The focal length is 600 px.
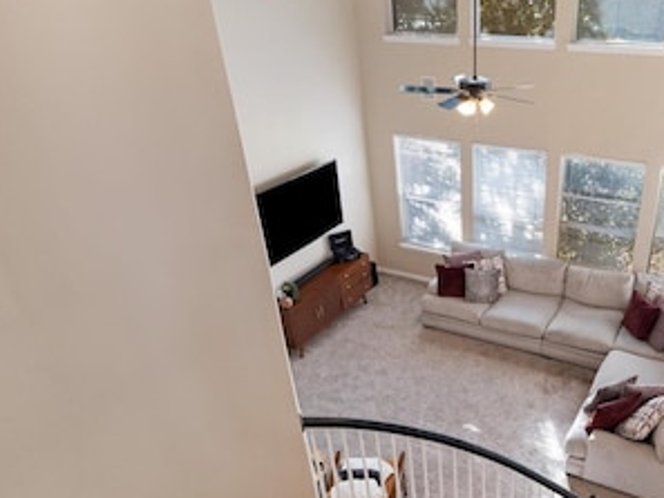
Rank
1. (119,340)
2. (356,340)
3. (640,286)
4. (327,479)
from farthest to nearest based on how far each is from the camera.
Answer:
(356,340), (640,286), (327,479), (119,340)

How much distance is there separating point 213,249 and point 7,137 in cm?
86

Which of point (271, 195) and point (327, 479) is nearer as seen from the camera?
point (327, 479)

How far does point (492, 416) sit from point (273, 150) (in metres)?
3.42

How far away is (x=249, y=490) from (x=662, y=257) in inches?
200

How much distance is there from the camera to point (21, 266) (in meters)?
2.19

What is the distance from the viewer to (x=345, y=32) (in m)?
7.14

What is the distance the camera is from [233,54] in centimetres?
591

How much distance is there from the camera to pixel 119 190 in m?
2.41

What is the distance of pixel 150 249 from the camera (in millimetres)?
2549

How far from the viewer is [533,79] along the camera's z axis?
20.2ft

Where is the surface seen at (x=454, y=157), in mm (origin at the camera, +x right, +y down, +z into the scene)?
(1525, -1094, 7213)

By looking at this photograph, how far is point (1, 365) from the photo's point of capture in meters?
2.20

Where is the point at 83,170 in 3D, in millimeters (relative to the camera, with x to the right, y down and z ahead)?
(-776, -244, 2301)

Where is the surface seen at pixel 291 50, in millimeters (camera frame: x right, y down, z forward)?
(-303, -1966, 6514)

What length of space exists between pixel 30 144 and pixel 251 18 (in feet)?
14.1

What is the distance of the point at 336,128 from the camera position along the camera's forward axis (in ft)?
23.7

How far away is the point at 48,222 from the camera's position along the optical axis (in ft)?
7.33

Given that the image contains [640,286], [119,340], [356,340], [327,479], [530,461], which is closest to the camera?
[119,340]

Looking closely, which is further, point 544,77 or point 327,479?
point 544,77

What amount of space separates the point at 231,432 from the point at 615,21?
515 cm

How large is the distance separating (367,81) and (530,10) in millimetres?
2133
